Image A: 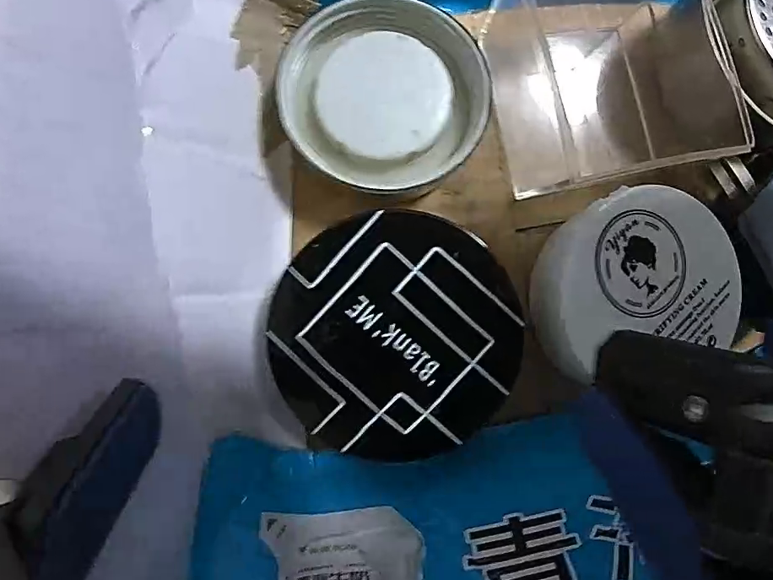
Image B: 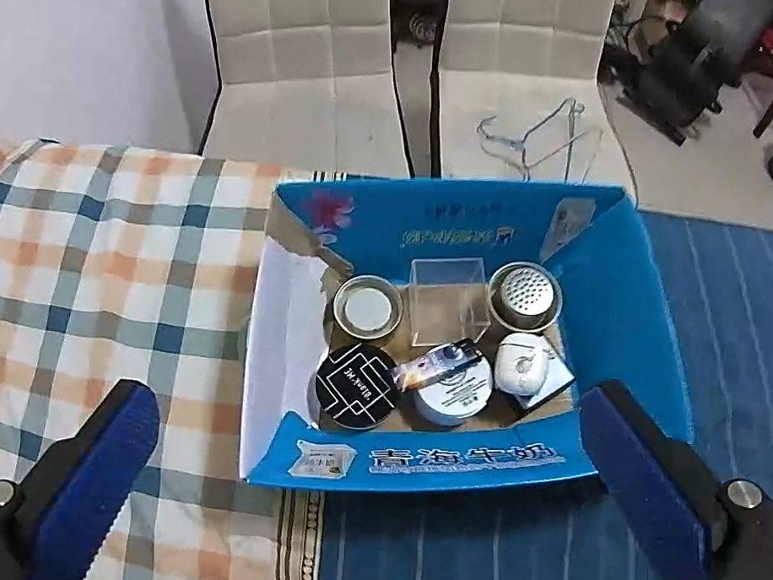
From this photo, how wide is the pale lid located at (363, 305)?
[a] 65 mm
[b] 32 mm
[a] 65 mm

